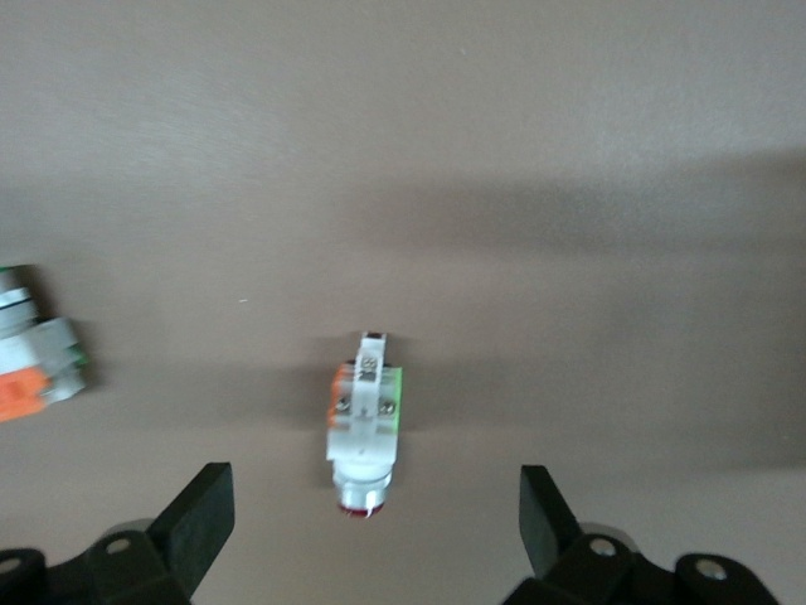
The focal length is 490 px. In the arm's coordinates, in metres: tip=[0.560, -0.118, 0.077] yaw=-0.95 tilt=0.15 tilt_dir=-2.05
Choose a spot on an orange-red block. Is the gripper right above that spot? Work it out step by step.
Orange-red block: at (32, 366)
Spot straight below the gripper: (375, 426)
Gap right in the image: about -0.144 m
Gap up in the image: about 0.031 m
Image right, in the arm's axes = (cos(yaw), sin(yaw)) = (cos(-0.95), sin(-0.95)) = (0.582, -0.813)
Image up, in the arm's axes = (-sin(yaw), cos(yaw)) = (0.813, 0.582)
Move = gap right * image right + gap up * image up = -0.144 * (0.582, -0.813) + 0.031 * (0.813, 0.582) = (-0.059, 0.135) m
Goal = tip + move = (0.560, -0.118) + (-0.059, 0.135) = (0.501, 0.017) m
Length of the move = sqrt((-0.059)^2 + 0.135^2) = 0.147 m
Lined up (within 0.02 m)? 0.147 >= 0.02, so no
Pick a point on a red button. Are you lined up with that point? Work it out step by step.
Red button: at (364, 422)
Spot straight below the gripper: (375, 426)
Gap right in the image: about -0.005 m
Gap up in the image: about 0.002 m
Image right, in the arm's axes = (cos(yaw), sin(yaw)) = (cos(-0.95), sin(-0.95)) = (0.582, -0.813)
Image up, in the arm's axes = (-sin(yaw), cos(yaw)) = (0.813, 0.582)
Move = gap right * image right + gap up * image up = -0.005 * (0.582, -0.813) + 0.002 * (0.813, 0.582) = (-0.001, 0.005) m
Goal = tip + move = (0.560, -0.118) + (-0.001, 0.005) = (0.559, -0.113) m
Length of the move = sqrt((-0.001)^2 + 0.005^2) = 0.005 m
Lined up (within 0.02 m)? 0.005 < 0.02, so yes
